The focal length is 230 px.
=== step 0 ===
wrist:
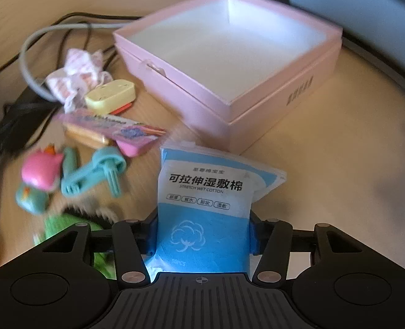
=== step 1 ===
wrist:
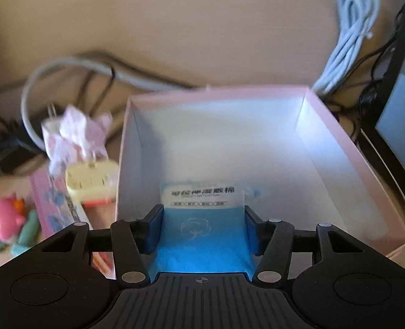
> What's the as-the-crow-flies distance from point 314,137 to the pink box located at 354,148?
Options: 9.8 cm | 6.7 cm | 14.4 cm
6.7 cm
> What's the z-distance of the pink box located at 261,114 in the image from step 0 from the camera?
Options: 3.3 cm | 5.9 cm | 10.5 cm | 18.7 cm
18.7 cm
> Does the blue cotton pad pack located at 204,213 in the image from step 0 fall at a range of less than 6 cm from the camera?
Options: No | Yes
No
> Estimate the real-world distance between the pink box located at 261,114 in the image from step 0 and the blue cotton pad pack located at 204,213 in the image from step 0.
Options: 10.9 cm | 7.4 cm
10.9 cm
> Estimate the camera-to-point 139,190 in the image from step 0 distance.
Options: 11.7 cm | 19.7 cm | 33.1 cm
19.7 cm
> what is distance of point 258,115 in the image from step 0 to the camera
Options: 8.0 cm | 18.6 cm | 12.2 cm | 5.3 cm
18.6 cm
